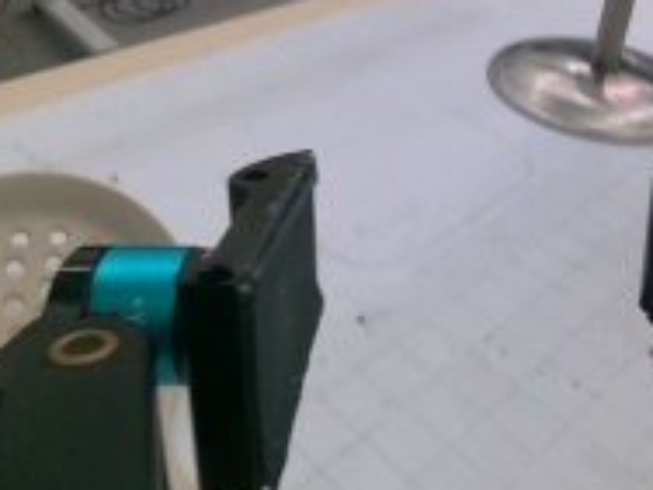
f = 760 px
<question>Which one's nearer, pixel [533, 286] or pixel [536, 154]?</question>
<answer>pixel [533, 286]</answer>
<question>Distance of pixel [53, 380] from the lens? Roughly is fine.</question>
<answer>0.07 metres</answer>
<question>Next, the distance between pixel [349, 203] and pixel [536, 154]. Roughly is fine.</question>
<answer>0.12 metres</answer>
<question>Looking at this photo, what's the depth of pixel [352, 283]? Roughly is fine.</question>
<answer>0.33 metres</answer>
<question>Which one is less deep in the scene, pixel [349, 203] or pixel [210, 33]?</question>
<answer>pixel [349, 203]</answer>
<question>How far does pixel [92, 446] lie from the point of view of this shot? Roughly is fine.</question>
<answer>0.06 metres</answer>
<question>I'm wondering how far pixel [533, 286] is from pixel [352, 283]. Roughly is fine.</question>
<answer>0.08 metres</answer>
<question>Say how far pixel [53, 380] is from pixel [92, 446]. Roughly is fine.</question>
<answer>0.01 metres</answer>
